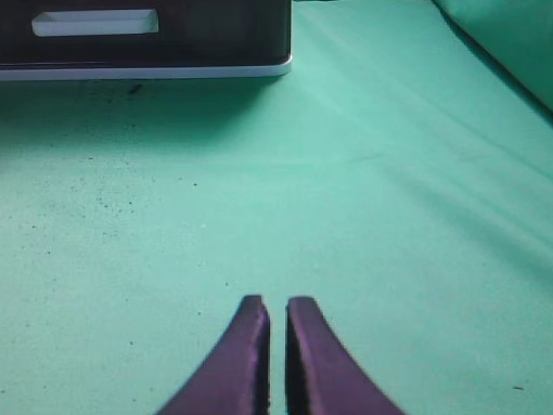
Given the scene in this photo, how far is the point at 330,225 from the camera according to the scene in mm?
333

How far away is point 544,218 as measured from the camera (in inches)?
13.00

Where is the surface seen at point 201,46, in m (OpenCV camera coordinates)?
(-0.067, -0.143, 0.463)

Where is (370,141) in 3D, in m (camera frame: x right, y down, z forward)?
(0.071, -0.050, 0.398)

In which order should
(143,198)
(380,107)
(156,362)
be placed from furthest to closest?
1. (380,107)
2. (143,198)
3. (156,362)

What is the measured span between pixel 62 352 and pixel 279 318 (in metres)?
0.110

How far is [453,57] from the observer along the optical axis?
1.615 ft

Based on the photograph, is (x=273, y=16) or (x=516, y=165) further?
(x=273, y=16)

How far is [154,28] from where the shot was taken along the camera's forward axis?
0.445 meters

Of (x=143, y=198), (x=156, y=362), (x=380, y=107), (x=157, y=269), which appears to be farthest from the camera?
(x=380, y=107)

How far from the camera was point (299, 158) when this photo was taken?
0.385 metres

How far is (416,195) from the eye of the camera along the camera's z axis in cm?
35.0

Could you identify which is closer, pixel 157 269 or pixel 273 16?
pixel 157 269

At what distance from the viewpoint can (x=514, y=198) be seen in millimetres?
345

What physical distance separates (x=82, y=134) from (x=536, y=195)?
332 millimetres

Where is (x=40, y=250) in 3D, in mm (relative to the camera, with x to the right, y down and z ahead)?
(-142, 26, 326)

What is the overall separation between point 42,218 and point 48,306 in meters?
0.075

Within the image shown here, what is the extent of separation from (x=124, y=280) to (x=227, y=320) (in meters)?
0.067

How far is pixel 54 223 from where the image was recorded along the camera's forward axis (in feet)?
1.128

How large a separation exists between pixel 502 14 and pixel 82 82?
1.263 ft

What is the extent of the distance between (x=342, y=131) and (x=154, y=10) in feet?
0.627

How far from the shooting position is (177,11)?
0.443 m
